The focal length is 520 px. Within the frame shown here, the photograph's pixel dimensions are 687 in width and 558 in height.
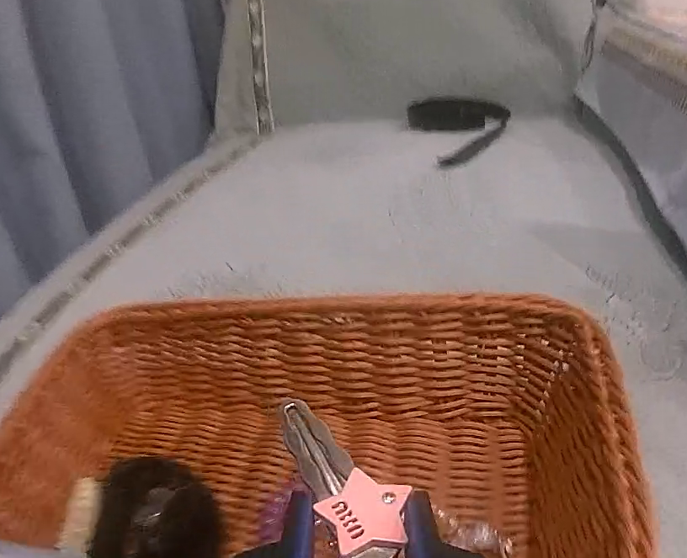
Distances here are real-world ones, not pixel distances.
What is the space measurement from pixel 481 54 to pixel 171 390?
0.878 metres

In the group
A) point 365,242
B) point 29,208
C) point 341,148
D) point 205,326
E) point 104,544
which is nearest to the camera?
point 104,544

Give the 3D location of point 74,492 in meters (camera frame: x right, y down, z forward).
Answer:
(-0.119, 0.087, 0.190)

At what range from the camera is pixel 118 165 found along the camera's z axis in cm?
82.9

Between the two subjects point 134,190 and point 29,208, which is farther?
point 134,190

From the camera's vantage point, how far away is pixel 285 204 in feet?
1.956

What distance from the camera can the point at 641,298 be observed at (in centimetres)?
35.9

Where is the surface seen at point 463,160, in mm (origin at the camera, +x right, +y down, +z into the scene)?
(155, -161, 665)

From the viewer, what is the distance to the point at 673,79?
0.508 metres

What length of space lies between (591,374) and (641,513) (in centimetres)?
7.1

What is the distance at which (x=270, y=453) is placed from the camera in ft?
0.810

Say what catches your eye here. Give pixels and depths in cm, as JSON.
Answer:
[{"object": "orange wicker basket", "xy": [608, 463], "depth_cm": 15.5}, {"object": "pink star hair clip", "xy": [361, 513], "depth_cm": 11.1}, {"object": "dark fuzzy scrunchie", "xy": [162, 520], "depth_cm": 17.0}]

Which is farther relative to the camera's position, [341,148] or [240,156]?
[240,156]

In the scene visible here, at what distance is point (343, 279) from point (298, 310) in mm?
151

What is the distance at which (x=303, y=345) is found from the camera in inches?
10.52

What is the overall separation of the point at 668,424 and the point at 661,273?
19.6cm

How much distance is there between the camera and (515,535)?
18.7 cm

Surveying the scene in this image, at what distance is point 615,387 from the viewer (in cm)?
18.0
